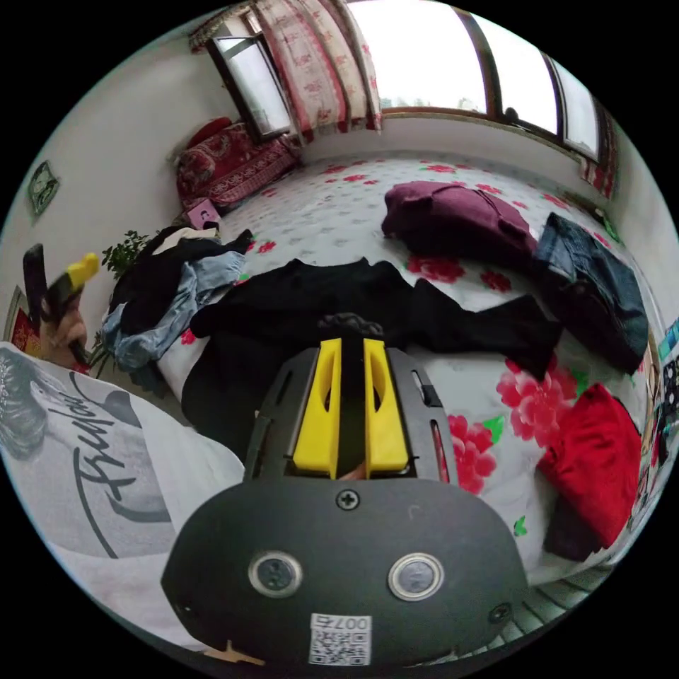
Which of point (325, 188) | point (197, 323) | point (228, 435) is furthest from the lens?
point (325, 188)

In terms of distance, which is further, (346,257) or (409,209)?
(346,257)

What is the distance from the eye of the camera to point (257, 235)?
92.6 cm

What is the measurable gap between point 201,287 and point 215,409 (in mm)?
533

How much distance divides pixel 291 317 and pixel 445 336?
0.382 meters

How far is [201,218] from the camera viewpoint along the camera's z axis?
125.4 centimetres

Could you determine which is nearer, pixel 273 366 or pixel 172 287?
pixel 273 366

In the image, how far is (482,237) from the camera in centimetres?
41.5

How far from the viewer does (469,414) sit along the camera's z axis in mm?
321

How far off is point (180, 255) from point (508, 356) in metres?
1.205

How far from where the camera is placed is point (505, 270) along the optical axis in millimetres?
459

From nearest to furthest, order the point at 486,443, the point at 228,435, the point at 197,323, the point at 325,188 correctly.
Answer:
the point at 486,443, the point at 228,435, the point at 197,323, the point at 325,188

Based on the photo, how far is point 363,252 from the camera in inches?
24.33

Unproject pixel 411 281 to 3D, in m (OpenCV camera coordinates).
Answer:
(0.201, -0.179, 0.509)

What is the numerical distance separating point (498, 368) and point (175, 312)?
108.8cm

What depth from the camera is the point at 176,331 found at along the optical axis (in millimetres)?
650

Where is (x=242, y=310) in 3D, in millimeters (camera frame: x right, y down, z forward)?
(-270, -103, 515)

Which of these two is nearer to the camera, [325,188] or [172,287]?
[172,287]

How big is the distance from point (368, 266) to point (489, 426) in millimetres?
507

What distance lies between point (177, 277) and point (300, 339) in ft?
2.232

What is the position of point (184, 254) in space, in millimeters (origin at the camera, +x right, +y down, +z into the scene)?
(-683, -408, 662)

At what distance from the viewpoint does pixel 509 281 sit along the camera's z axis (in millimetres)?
438

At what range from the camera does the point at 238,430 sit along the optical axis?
0.410 metres
